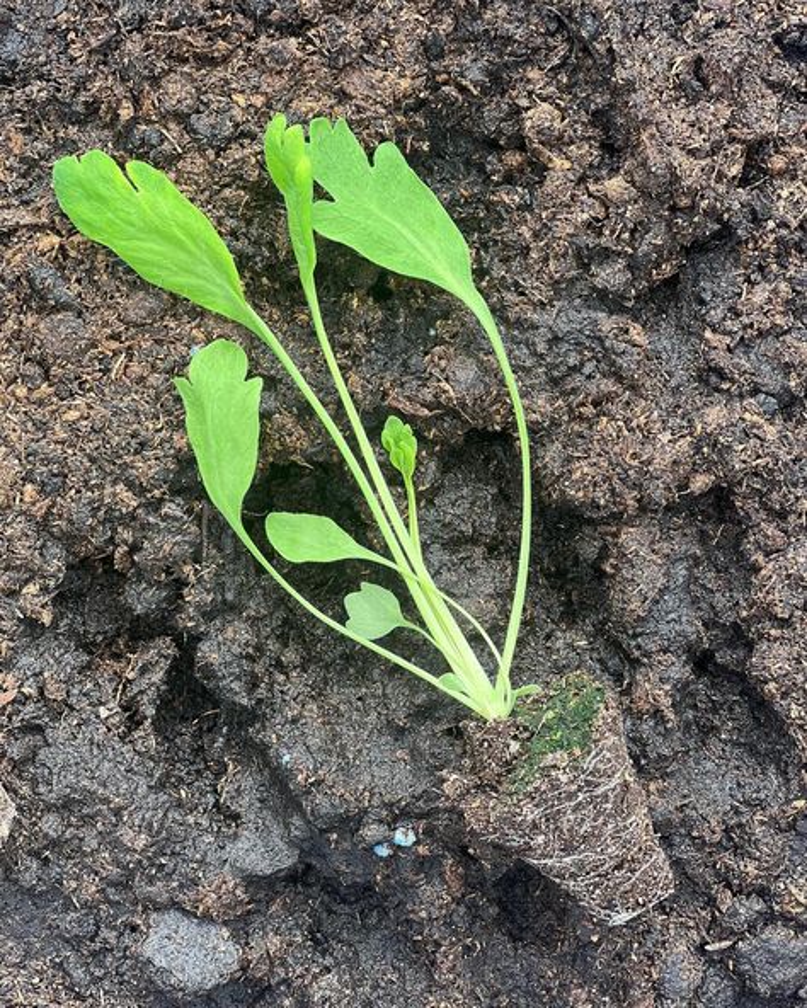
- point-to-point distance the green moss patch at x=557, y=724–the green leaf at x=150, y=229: 4.4 in
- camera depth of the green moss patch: 11.0 in
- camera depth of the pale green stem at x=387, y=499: 11.1 in
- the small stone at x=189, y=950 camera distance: 11.4 in
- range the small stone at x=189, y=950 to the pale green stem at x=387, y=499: 3.6 in
